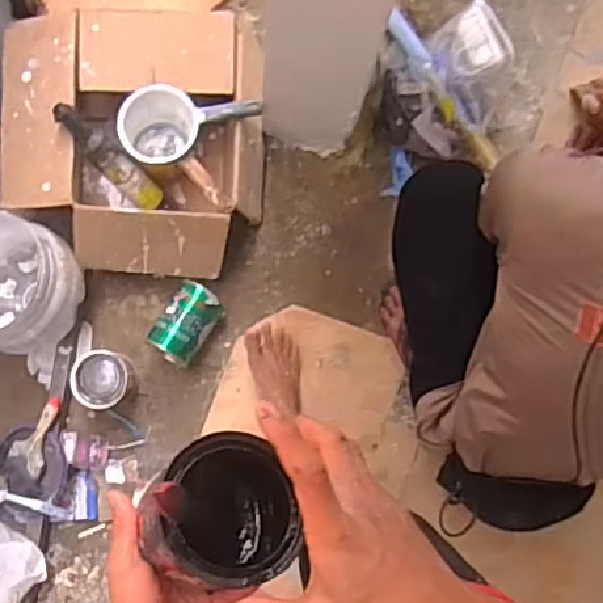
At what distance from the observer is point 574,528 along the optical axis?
1.433m

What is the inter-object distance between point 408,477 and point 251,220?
575mm

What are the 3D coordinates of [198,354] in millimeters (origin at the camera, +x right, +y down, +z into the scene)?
(-208, 109, 1431)

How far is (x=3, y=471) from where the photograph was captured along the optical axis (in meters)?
1.374

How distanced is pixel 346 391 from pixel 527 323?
480 mm

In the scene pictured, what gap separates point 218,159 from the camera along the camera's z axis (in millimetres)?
1482

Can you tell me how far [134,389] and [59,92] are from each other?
56.8 centimetres

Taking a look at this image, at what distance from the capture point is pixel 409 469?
1.420 meters

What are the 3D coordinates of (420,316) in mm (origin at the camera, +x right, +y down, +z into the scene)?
(180, 32, 1222)

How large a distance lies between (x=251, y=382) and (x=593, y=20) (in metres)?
0.942

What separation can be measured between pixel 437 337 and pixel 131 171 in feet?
2.020

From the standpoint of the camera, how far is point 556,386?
102.2 cm

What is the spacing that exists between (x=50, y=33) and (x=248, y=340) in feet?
2.166

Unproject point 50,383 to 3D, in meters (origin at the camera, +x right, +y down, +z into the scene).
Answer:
(-0.513, 0.168, 1.421)

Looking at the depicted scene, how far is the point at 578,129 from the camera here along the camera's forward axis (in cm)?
153.1

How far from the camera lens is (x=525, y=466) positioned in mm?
1122

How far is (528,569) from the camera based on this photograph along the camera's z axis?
142.1 centimetres

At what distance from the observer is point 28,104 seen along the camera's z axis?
1.323m
